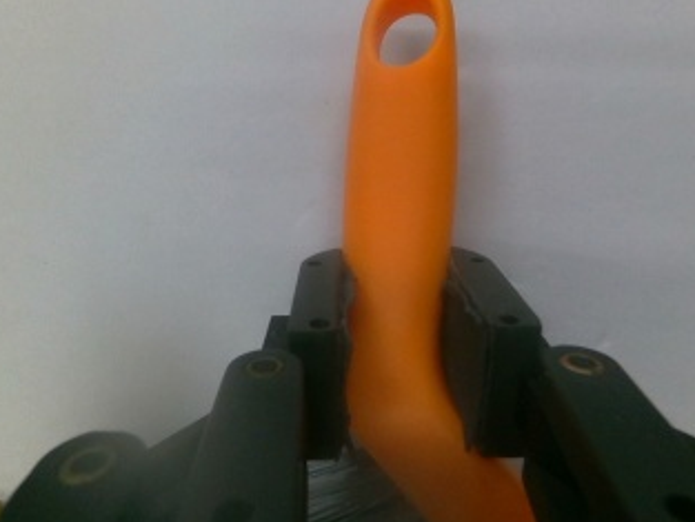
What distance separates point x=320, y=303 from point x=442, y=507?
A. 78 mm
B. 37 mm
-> B. 37 mm
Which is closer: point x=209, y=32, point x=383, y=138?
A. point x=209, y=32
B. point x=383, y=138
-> B. point x=383, y=138
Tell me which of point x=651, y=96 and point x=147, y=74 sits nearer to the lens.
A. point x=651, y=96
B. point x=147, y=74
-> A. point x=651, y=96
